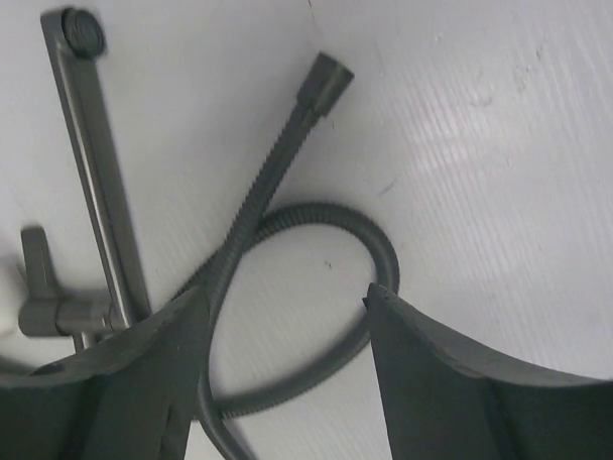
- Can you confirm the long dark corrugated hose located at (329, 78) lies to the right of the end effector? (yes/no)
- Yes.
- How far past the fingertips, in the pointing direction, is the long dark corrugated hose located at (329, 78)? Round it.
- 11 centimetres from the fingertips.
